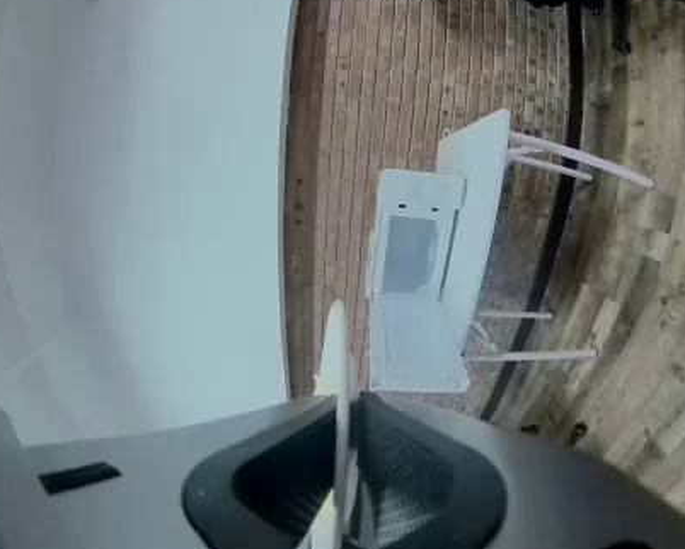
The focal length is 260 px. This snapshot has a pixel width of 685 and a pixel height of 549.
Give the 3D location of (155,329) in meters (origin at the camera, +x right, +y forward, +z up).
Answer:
(-1.132, 1.368, -0.335)

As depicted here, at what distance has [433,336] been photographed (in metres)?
0.71

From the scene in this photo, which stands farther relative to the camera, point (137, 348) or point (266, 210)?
point (137, 348)

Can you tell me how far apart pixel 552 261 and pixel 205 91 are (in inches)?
74.06

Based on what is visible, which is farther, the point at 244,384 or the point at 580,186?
the point at 244,384

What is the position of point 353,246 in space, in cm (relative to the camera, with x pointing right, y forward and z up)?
(5.3, 123.9, 13.7)

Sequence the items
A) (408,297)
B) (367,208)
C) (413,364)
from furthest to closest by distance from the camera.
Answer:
(367,208), (408,297), (413,364)

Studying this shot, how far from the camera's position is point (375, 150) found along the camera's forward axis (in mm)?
1066

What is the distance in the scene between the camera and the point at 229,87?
2.904ft

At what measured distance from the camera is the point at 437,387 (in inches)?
22.38

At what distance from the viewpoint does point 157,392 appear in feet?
5.28

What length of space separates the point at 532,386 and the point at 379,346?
1210 millimetres

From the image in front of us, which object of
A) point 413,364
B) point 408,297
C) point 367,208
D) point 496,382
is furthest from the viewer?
point 496,382

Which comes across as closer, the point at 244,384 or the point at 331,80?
the point at 331,80

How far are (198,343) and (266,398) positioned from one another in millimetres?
529

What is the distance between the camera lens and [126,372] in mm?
1566

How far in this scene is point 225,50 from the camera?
824 mm

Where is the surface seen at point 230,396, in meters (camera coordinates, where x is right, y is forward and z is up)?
(-0.727, 1.516, -0.786)

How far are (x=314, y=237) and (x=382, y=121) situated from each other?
620mm

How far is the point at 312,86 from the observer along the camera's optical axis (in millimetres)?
982

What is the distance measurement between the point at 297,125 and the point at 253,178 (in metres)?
0.32

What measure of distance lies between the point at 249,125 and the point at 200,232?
536 mm

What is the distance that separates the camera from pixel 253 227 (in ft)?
3.62
